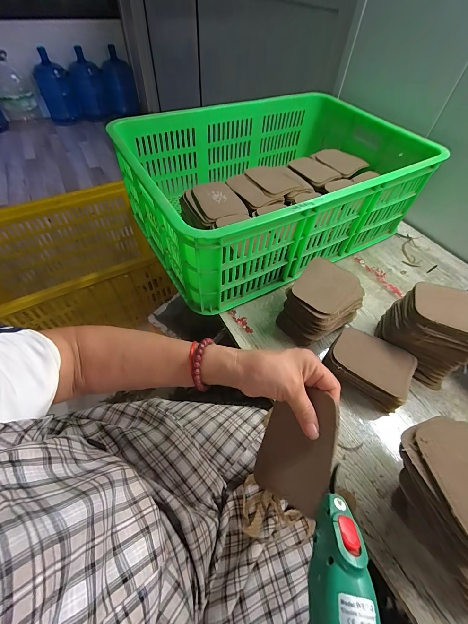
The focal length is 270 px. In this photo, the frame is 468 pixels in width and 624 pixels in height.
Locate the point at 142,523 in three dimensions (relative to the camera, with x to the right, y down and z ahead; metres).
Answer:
(-0.072, 0.166, 0.209)

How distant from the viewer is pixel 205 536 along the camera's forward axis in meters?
0.324

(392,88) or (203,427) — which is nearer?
(203,427)

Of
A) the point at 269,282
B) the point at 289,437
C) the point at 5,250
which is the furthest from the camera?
the point at 5,250

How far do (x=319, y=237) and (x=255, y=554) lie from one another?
1.686 feet

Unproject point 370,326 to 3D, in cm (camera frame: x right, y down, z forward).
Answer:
(27.4, 2.9, 53.1)

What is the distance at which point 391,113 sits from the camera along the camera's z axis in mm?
952

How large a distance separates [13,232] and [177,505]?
1.216 metres

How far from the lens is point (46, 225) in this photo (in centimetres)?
112.0

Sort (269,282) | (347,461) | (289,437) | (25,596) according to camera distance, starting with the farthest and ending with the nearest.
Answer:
(269,282), (347,461), (289,437), (25,596)

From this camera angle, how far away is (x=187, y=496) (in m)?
0.355

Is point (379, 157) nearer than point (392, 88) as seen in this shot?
Yes

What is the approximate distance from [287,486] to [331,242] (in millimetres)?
465

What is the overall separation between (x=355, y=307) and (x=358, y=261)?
23.7cm

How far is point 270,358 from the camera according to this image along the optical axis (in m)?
0.271

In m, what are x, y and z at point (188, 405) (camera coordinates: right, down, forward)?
(-0.078, 0.161, 0.455)

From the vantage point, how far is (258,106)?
705 mm

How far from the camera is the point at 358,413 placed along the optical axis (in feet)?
1.390

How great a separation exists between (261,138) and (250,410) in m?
0.753

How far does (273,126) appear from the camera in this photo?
0.769 metres

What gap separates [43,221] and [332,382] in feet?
4.260

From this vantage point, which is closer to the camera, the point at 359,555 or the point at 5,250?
the point at 359,555

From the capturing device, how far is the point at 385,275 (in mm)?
621
